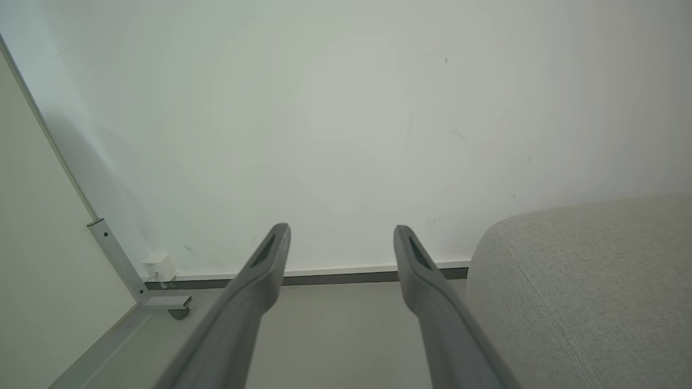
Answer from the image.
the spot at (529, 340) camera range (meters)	0.292
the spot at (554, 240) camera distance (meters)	0.356
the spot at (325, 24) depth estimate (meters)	0.559
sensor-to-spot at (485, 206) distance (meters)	0.686
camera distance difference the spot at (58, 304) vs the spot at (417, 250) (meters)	0.550
